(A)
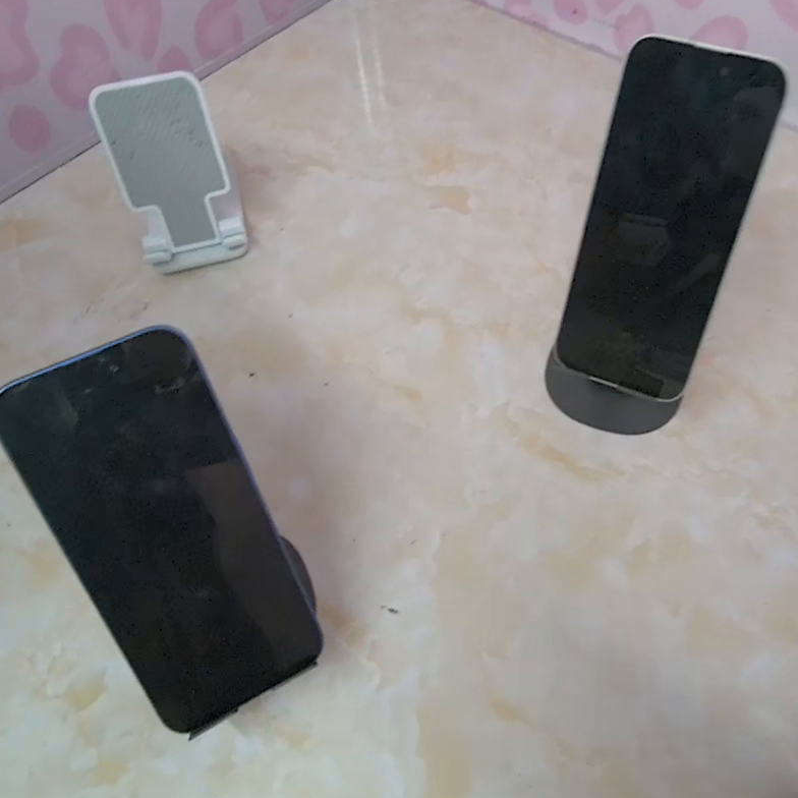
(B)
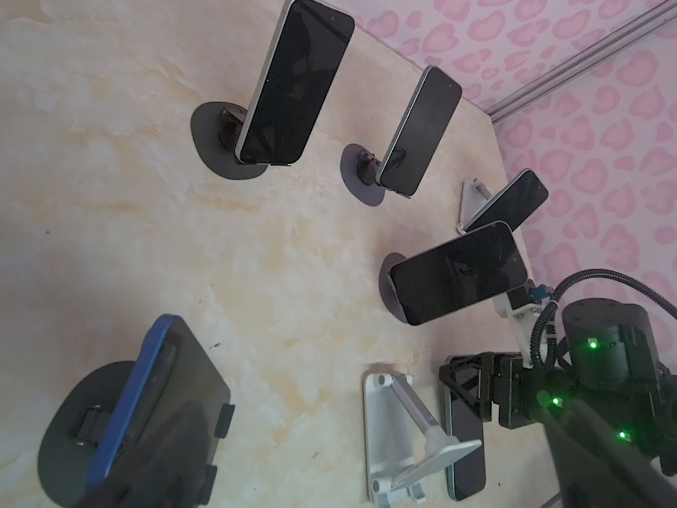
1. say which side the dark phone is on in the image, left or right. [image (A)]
left
